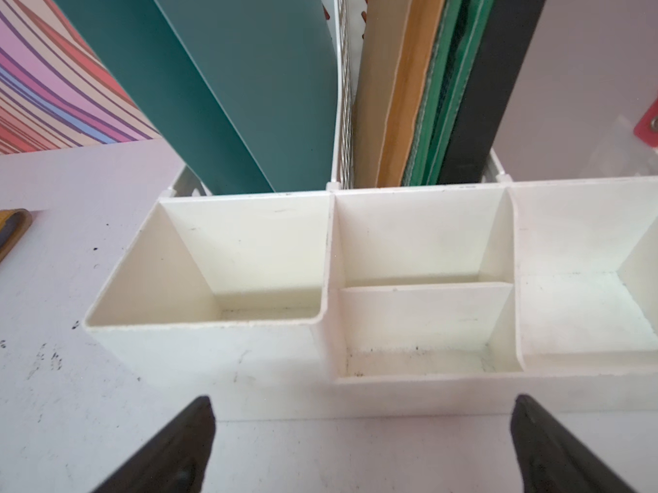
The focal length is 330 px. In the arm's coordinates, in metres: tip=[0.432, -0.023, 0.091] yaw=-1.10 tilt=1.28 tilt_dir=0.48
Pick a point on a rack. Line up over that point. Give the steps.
Rack: at (419, 390)
Where the gripper would land: (369, 482)
Gap right in the image ≈ 0.022 m
Gap up in the image ≈ 0.026 m
Image right, in the arm's axes = (cos(yaw), sin(yaw)) = (cos(-1.10), sin(-1.10)) = (0.454, -0.891)
Image up, in the arm's axes = (-sin(yaw), cos(yaw)) = (0.891, 0.454)
Move = gap right × image right + gap up × image up = 0.022 × (0.454, -0.891) + 0.026 × (0.891, 0.454) = (0.033, -0.008) m
Goal = tip + move = (0.432, -0.023) + (0.033, -0.008) = (0.465, -0.031) m
Length of the move = √(0.033² + (-0.008)²) = 0.034 m
Lined up already (within 0.02 m)? 0.034 ≥ 0.02, so no
